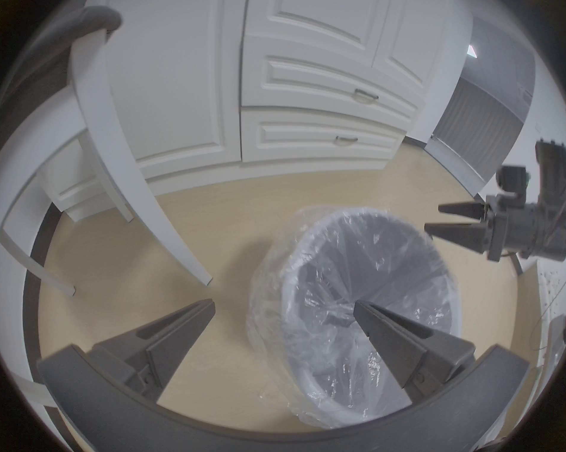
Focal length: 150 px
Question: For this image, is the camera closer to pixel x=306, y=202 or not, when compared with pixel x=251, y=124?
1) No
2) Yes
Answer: 1

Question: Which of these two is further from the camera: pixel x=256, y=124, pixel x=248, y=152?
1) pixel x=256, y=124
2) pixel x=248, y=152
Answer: 2

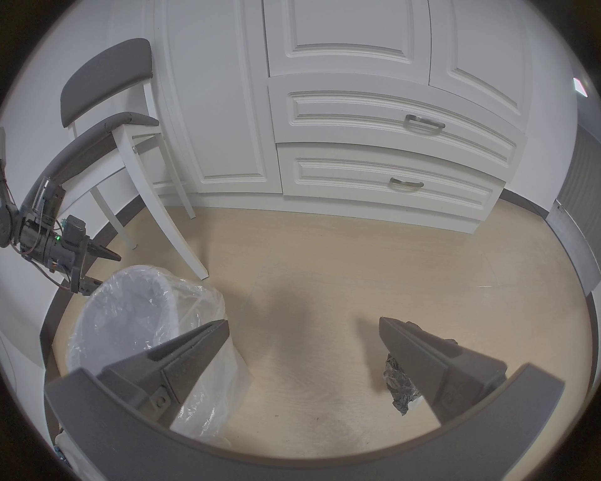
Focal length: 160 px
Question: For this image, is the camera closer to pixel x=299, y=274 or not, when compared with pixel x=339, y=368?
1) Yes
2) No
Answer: 2

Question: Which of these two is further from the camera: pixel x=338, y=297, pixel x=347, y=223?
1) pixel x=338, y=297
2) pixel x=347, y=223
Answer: 2

